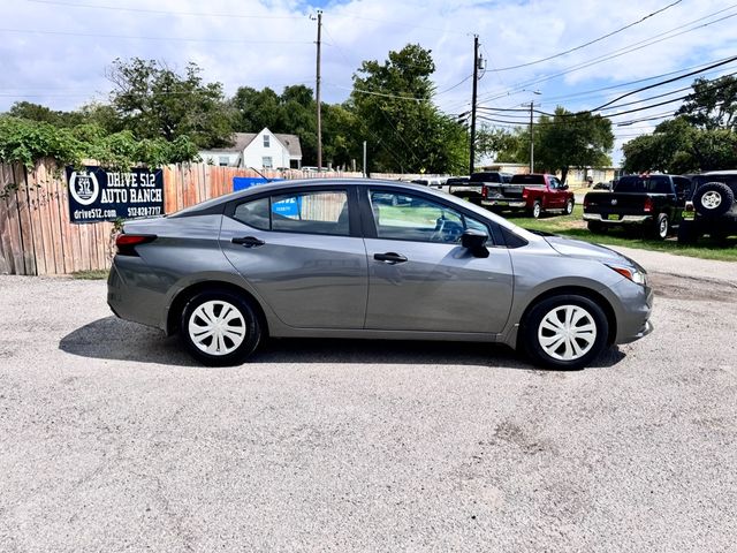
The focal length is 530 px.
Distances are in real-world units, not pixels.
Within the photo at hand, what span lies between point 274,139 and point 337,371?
6876 centimetres

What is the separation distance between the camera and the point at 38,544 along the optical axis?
230 cm

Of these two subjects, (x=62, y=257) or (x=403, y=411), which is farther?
(x=62, y=257)

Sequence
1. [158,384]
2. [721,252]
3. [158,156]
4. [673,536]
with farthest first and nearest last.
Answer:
[721,252] → [158,156] → [158,384] → [673,536]

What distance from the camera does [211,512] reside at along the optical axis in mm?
2559

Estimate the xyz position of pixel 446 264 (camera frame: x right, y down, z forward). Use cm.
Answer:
(63, -10, 430)

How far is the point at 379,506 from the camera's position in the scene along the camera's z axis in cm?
263

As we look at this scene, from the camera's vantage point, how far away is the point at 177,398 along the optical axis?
12.6 ft

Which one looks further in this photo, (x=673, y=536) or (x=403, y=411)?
(x=403, y=411)

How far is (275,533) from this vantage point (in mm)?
2410

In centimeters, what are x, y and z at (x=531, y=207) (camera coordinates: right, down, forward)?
(654, -275, 2122)

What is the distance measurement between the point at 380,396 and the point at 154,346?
7.79 feet

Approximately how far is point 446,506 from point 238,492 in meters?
1.06

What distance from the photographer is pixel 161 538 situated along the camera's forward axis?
2.37 m

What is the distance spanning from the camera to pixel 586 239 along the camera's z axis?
48.3 feet

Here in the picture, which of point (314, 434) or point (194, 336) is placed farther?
point (194, 336)

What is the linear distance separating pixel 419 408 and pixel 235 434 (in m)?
1.26

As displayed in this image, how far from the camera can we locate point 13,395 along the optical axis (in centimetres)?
383

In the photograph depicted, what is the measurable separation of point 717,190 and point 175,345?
12276 mm

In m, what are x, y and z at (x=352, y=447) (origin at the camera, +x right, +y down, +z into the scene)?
(-0.09, 1.03, 3.18)

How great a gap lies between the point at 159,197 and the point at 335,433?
760cm

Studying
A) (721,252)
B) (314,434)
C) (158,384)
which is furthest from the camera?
(721,252)

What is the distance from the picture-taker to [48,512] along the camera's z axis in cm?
252
